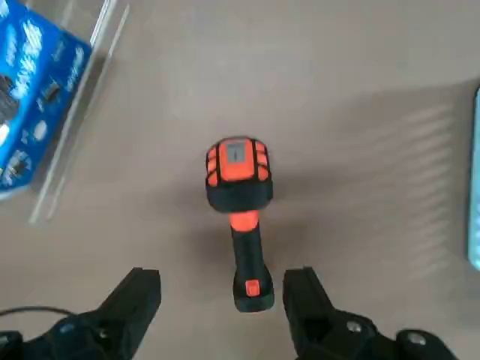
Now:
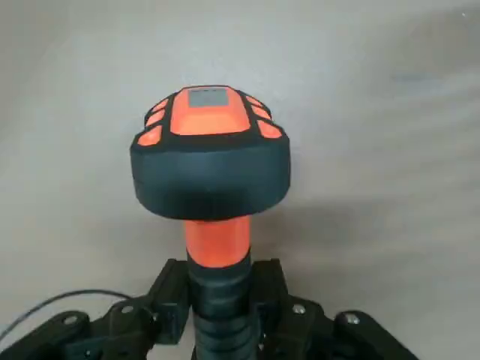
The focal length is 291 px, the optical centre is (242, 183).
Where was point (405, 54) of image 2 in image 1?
[353, 115]
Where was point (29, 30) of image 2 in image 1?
[145, 100]
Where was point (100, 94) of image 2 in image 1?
[185, 136]
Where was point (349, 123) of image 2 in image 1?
[321, 152]
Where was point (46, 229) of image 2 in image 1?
[154, 209]
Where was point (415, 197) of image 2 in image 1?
[356, 191]
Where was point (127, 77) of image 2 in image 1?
[200, 127]
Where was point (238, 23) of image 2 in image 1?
[262, 97]
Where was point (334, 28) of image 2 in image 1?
[314, 100]
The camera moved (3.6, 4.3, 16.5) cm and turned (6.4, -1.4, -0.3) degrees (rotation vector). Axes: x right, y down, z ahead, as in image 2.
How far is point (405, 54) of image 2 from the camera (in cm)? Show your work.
In image 1: (353, 115)
Lens distortion: small
Without the rotation = (353, 115) rotated by (-6.4, 1.4, 0.3) degrees = (359, 149)
Shift in y = 149 - 54 = 95 px
Pixels from centre = 149 - 183 = -34 px
Depth = (focal length · move down - pixels from centre · move ahead) / shift = (291 · 4.3 - (-34) · 16.5) / 95 = (1251.3 - (-561)) / 95 = 1812.3 / 95 = 19.1 cm
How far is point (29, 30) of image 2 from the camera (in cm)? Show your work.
In image 1: (145, 100)
Lens distortion: small
Without the rotation = (145, 100) rotated by (-6.4, 1.4, 0.3) degrees = (155, 134)
Shift in x = 155 - 29 = 126 px
Pixels from centre = 155 - 242 = -87 px
Depth = (focal length · move right - pixels from centre · move ahead) / shift = (291 · 3.6 - (-87) · 16.5) / 126 = (1047.6 - (-1435.5)) / 126 = 2483.1 / 126 = 19.7 cm
